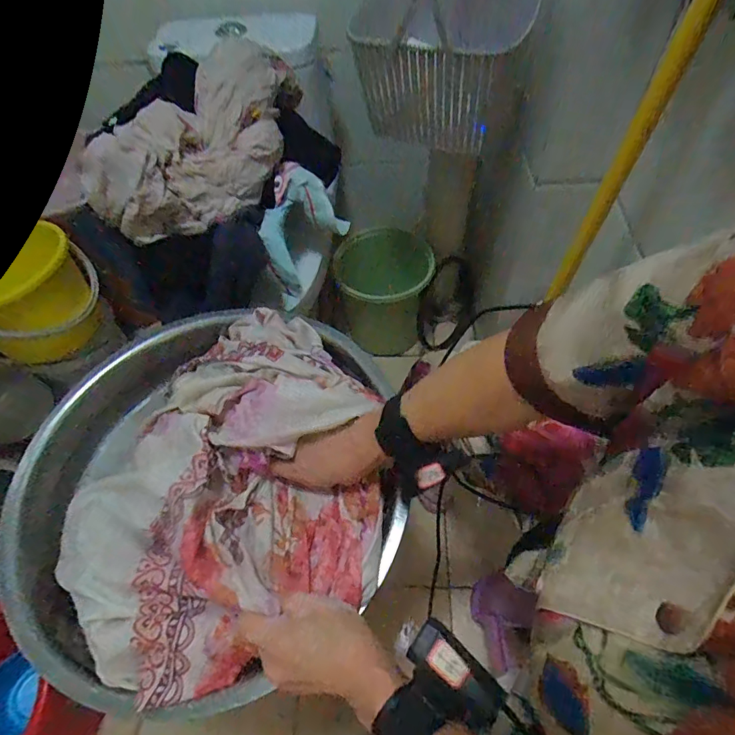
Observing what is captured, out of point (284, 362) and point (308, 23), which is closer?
point (284, 362)

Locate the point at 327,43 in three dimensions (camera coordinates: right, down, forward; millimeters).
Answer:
(-94, -766, 1047)

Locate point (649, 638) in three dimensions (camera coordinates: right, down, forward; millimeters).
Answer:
(149, 143, 234)

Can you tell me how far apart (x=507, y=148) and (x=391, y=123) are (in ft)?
0.725

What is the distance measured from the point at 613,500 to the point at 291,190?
756mm

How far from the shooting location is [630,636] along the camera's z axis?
0.792 ft

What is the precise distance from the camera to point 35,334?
3.523 feet

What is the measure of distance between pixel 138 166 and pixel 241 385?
416 millimetres

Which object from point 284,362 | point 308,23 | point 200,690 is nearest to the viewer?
point 200,690

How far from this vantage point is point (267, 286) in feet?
2.760

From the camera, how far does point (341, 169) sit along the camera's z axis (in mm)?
1043

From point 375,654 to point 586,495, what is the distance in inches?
8.09

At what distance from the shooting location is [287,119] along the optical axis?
0.961 meters

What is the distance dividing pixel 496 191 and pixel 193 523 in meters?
0.821

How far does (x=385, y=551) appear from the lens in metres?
0.452

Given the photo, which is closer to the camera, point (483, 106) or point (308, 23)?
point (483, 106)

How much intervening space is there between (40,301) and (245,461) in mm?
878

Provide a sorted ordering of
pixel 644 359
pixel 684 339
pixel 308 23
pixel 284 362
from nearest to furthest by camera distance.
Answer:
pixel 684 339 < pixel 644 359 < pixel 284 362 < pixel 308 23

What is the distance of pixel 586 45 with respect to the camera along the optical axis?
1.723ft

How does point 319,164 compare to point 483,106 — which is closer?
point 483,106

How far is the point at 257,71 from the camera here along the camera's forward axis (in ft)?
2.658

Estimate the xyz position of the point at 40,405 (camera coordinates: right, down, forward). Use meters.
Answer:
(-0.856, 0.100, 1.160)

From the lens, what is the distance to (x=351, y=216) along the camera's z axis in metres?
1.161
